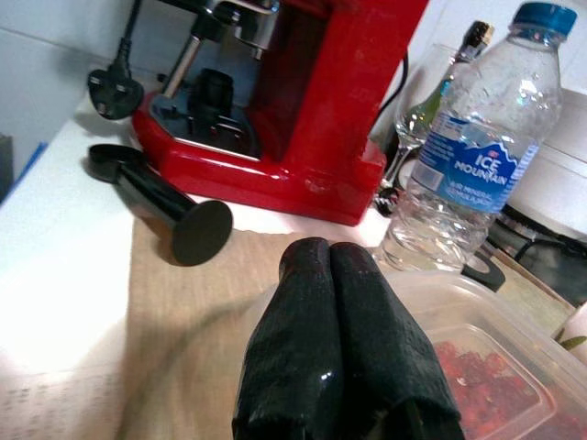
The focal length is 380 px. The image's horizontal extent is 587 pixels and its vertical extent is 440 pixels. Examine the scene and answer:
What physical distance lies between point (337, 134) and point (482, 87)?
0.143 metres

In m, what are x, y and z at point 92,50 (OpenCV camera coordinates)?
(-0.244, -0.204, 0.439)

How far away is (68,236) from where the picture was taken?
23.3 centimetres

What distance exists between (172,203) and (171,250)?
0.104 feet

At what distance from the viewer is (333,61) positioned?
307mm

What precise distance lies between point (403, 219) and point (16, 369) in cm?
22.9

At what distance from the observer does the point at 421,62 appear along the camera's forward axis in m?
0.463

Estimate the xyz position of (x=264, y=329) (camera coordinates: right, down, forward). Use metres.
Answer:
(-0.006, 0.019, 0.065)

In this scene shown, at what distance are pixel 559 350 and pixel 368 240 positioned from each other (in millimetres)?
207

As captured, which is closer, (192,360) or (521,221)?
(192,360)

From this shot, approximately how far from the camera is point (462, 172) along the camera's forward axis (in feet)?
0.733

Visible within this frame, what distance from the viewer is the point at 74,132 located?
0.353 metres

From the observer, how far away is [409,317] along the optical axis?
0.225ft

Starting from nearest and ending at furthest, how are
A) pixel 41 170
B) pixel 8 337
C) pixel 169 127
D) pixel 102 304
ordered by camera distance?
pixel 8 337 < pixel 102 304 < pixel 41 170 < pixel 169 127

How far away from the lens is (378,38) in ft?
0.997

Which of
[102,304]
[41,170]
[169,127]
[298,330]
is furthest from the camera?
[169,127]

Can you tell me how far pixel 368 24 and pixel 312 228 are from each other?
181 millimetres

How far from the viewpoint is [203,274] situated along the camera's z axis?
0.793ft

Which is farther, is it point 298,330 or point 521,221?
point 521,221

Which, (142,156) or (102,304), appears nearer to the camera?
(102,304)

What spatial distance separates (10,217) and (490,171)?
11.53 inches

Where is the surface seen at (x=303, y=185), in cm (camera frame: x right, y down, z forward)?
(0.5, -3.5, 35.6)

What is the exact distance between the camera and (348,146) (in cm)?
34.9
